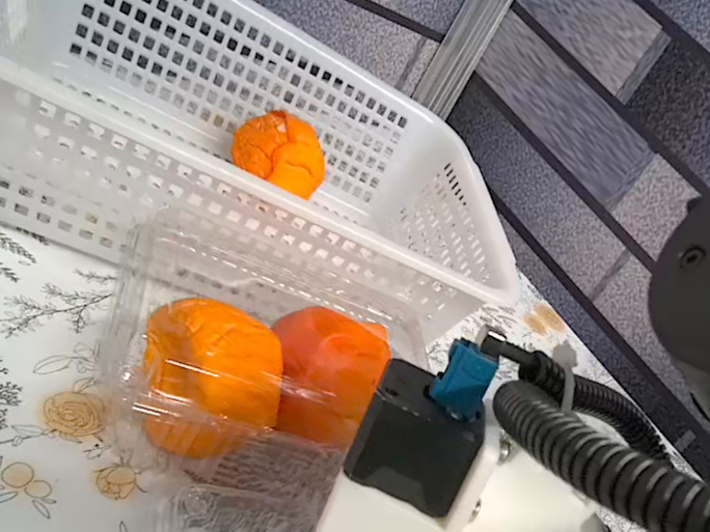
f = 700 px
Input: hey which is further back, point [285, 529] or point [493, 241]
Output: Point [493, 241]
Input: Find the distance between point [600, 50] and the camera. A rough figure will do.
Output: 796 millimeters
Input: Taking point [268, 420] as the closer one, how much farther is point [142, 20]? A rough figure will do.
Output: 236 millimeters
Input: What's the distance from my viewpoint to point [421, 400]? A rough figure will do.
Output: 176 millimeters
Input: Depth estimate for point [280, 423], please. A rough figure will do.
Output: 351 millimeters
